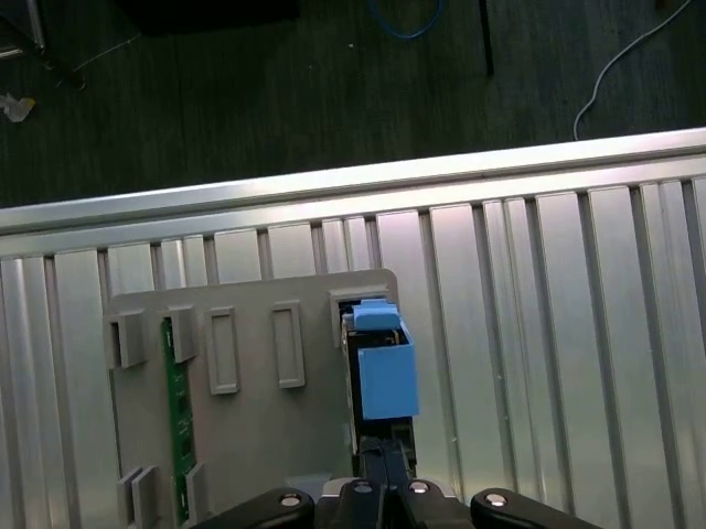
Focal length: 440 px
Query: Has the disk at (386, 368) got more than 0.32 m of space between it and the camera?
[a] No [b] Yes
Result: a
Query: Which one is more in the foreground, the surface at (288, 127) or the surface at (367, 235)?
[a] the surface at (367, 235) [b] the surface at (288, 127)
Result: a
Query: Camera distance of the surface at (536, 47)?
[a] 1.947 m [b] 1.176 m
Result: b
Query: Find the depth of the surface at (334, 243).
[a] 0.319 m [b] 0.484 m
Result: a
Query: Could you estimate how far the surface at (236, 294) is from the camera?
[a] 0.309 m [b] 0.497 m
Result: a
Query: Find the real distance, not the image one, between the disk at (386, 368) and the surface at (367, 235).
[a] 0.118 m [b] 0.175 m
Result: b
